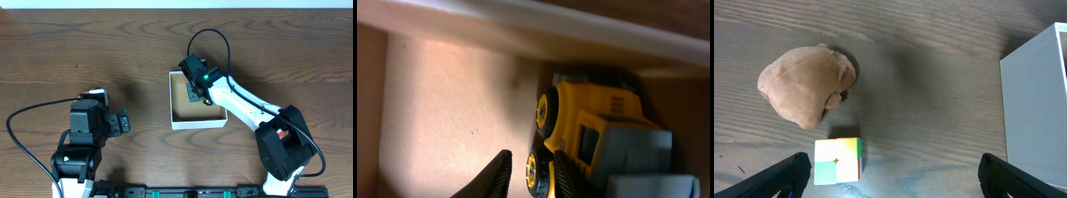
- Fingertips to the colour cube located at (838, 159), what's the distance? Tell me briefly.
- 13.0 cm in a straight line.
